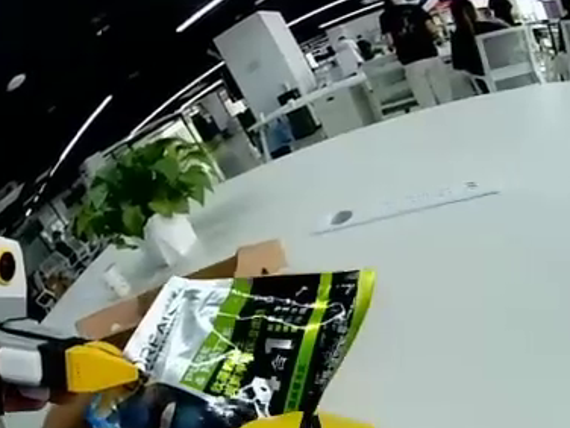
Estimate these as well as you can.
depth check: the white bench at (538, 311) beyond the glossy green-and-black soft pouch at (250, 342)? Write 1 for yes and 0 for no. -> 1
Please report the distance between the lens and the spot at (275, 55). -> 493 cm.
How far is the spot at (67, 257) from me, looking through this camera? -> 457 cm.
The spot at (281, 70): how much farther than the spot at (93, 386)? -> 485 cm.
What's the depth to the spot at (316, 79)? -> 514 cm.
Which is farther from the spot the photo was taken from, the spot at (441, 64) or the spot at (90, 214)? -> The spot at (441, 64).
The glossy green-and-black soft pouch at (250, 342) to the spot at (67, 257), how far? -> 581 cm.
